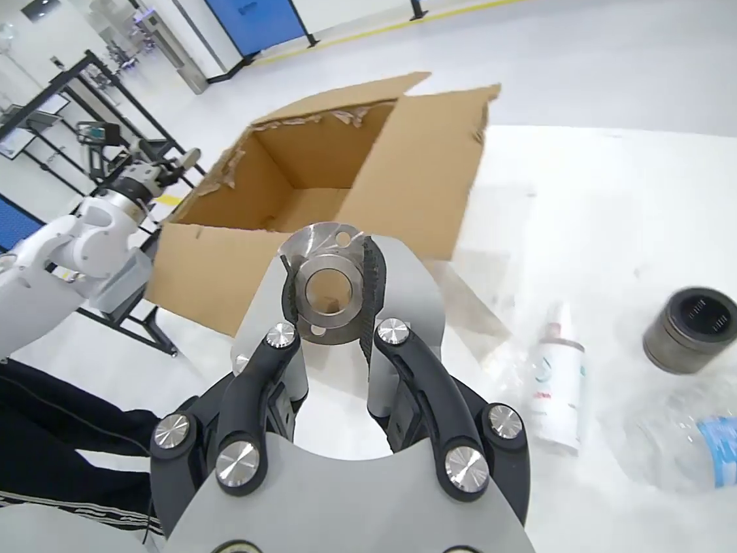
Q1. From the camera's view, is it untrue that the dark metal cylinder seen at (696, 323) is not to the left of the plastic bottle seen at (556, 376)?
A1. no

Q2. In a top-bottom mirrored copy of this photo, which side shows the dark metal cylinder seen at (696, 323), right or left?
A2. right

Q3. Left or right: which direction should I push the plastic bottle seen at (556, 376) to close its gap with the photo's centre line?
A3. left

